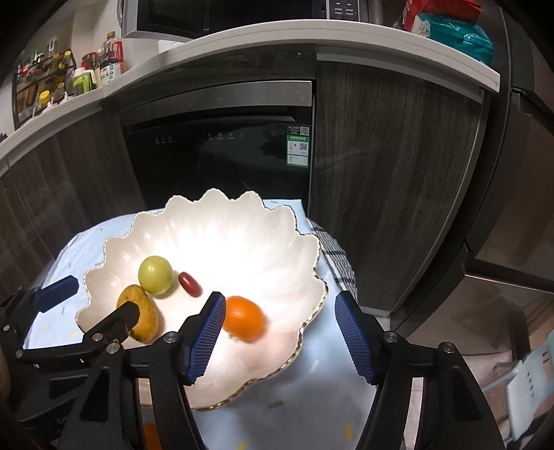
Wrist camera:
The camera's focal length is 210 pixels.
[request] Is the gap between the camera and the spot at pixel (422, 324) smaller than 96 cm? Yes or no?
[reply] yes
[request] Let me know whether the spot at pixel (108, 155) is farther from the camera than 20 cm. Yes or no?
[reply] yes
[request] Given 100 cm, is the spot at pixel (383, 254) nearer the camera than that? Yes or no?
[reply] yes
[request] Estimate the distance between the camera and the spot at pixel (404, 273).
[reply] 49.5 cm
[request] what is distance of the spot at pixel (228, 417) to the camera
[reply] 14.1 cm
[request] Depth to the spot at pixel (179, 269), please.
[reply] 27.1 cm
